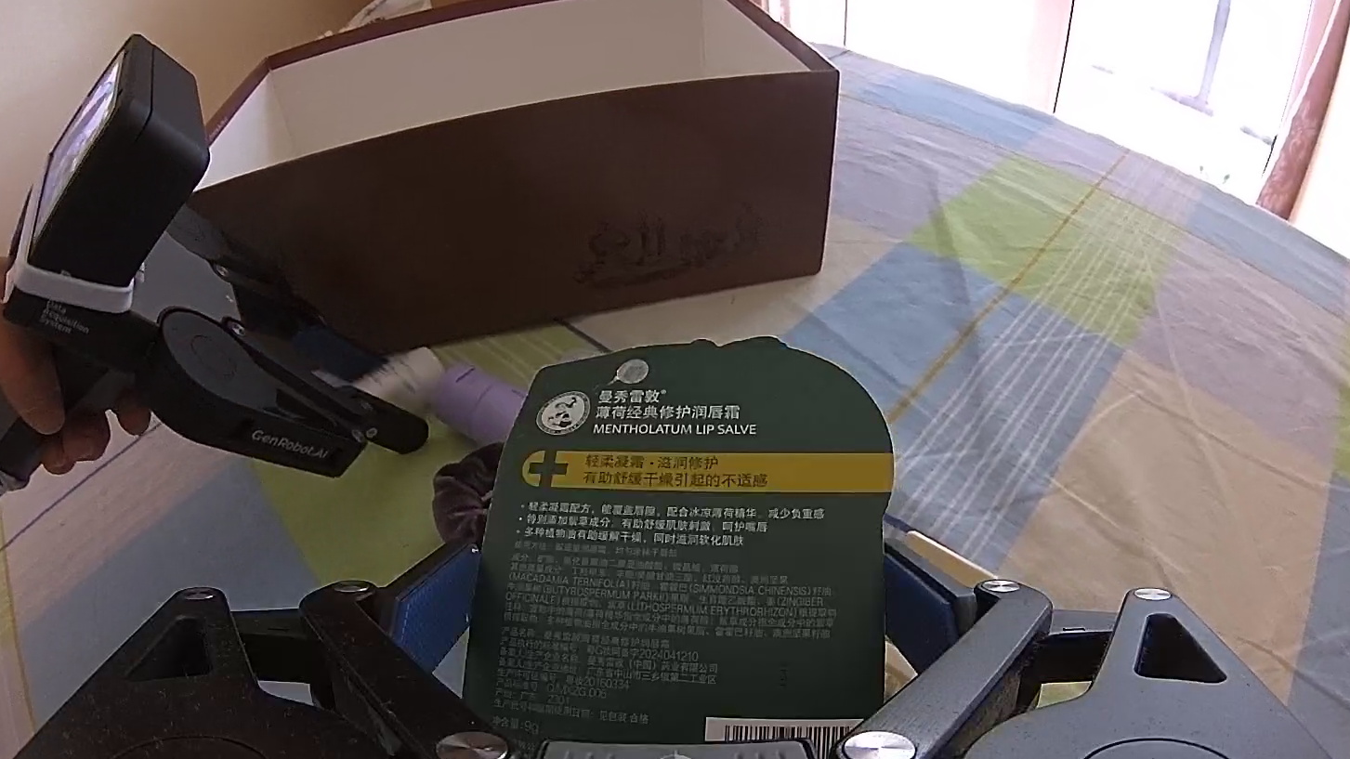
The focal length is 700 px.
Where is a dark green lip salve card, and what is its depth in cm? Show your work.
Position in the image: (684, 555)
Edges: (484, 542), (882, 544)
Size in the image = sqrt((882 - 484)^2 + (544 - 542)^2) = 398 px
Real size: about 7.9 cm
Depth = focal length * real size / size in the image = 700 * 7.9 / 398 = 13.9 cm
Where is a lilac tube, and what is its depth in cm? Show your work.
Position in the image: (478, 404)
Edges: (461, 433), (489, 376)
Size in the image = sqrt((489 - 461)^2 + (433 - 376)^2) = 64 px
Real size: about 2.7 cm
Depth = focal length * real size / size in the image = 700 * 2.7 / 64 = 29.5 cm
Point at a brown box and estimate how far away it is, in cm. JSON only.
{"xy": [607, 144], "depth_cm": 29.3}
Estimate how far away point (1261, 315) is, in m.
0.33
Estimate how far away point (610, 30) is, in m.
0.47
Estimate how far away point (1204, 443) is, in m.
0.27
